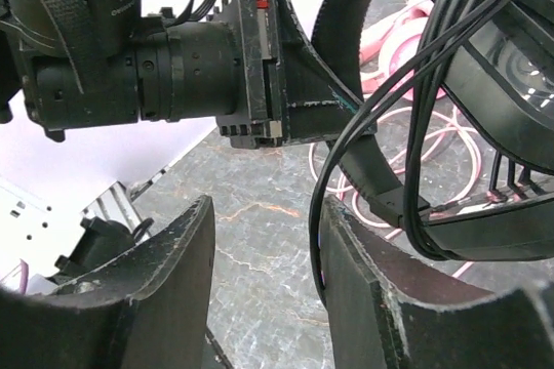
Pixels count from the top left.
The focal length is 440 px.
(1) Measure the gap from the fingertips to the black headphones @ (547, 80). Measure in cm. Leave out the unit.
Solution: 10.4
